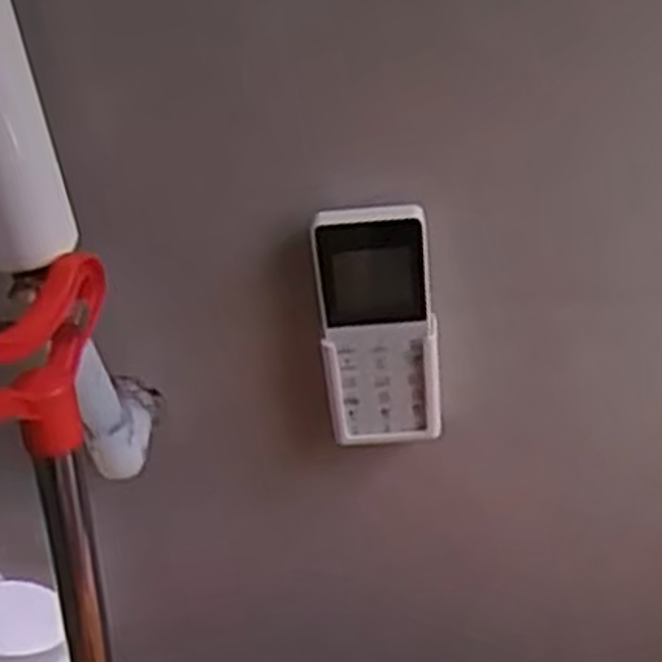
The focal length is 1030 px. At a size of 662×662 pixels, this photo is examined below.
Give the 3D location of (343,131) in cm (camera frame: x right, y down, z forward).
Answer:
(0.7, -10.7, 55.1)

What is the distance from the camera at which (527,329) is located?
0.55 meters

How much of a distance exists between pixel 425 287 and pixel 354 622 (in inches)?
11.13

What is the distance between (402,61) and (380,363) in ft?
0.50

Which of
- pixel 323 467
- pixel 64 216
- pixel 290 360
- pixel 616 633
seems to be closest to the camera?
pixel 64 216

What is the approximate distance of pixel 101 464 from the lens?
543mm

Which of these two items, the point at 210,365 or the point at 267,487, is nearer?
the point at 210,365

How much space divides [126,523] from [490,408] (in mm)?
234

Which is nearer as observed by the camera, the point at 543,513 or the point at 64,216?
the point at 64,216

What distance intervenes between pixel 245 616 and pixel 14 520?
0.16 metres

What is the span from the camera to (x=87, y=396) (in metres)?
0.51

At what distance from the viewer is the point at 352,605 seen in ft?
2.23

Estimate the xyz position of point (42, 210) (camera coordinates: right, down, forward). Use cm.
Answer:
(-13.1, -5.5, 47.7)

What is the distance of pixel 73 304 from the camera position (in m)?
0.44

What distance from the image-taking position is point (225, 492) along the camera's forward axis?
2.056ft

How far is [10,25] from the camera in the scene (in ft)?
1.33

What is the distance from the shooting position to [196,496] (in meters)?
0.63

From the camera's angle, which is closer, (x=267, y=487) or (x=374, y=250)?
(x=374, y=250)

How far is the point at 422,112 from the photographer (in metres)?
0.54

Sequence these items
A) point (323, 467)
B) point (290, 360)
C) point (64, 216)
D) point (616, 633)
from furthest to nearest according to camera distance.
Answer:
1. point (616, 633)
2. point (323, 467)
3. point (290, 360)
4. point (64, 216)

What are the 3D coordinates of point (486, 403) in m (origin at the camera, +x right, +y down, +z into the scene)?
(0.089, 0.042, 0.586)

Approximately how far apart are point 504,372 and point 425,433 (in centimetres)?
5.6
